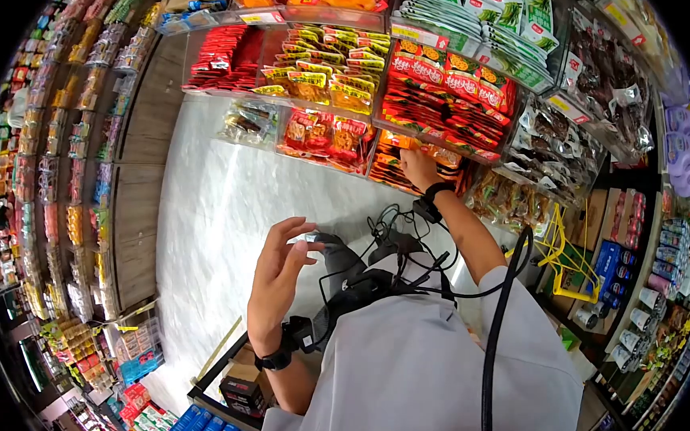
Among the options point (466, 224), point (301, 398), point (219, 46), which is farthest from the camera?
point (219, 46)

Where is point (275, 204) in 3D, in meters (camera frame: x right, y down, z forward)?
(-0.438, -0.071, 1.517)

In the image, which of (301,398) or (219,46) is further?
(219,46)

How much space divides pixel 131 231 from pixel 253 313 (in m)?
1.882

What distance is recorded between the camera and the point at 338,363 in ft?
0.947

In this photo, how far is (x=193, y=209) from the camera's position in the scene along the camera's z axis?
1560mm

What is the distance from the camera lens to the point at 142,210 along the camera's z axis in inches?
55.92

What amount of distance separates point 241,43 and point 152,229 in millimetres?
1885

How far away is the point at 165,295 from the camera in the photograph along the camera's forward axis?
1837mm

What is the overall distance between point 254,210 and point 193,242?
64.1 centimetres

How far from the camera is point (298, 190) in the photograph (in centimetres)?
145.2

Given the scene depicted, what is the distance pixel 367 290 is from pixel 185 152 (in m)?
1.828

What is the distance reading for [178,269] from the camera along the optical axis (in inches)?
66.62

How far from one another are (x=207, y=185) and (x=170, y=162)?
1.639 ft

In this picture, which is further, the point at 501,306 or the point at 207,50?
the point at 207,50

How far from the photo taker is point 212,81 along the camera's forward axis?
0.572 metres

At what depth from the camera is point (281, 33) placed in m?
0.515

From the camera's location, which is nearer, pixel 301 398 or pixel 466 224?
pixel 301 398

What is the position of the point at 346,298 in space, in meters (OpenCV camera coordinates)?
(0.003, 0.154, 0.439)

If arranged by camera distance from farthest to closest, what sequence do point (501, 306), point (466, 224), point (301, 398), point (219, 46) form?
1. point (219, 46)
2. point (466, 224)
3. point (301, 398)
4. point (501, 306)

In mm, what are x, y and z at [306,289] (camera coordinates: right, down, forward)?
(-300, 569, 1839)

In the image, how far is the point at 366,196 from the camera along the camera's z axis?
1378 mm

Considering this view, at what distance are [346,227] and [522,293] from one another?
1.203m
